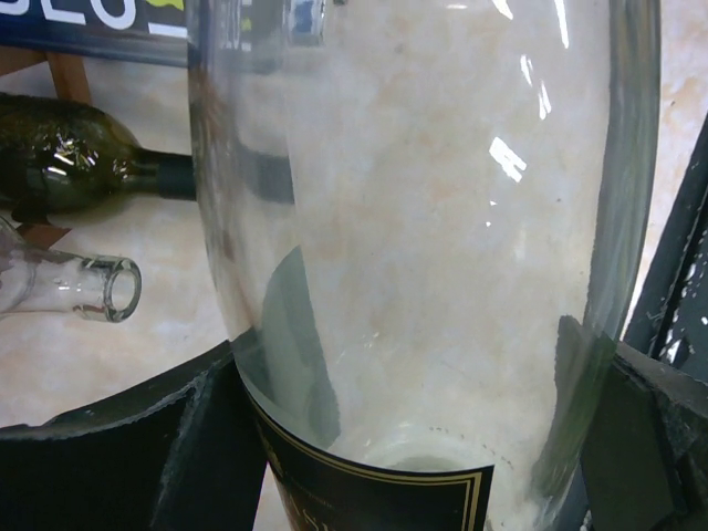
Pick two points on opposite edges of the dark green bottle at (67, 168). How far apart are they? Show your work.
Real span ≈ 6.6 cm
Edges: (62, 213), (76, 102)
Span in pixels = √((76 - 62)² + (213 - 102)²) = 112 px
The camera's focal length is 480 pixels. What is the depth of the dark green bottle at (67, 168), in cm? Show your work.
Distance from the camera = focal length · real span / span in pixels = 480 · 6.6 / 112 = 28.3 cm
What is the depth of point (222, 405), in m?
0.09
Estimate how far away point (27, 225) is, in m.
0.28
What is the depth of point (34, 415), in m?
0.33
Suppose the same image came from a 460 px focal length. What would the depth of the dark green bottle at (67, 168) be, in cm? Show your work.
Distance from the camera = focal length · real span / span in pixels = 460 · 6.6 / 112 = 27.1 cm
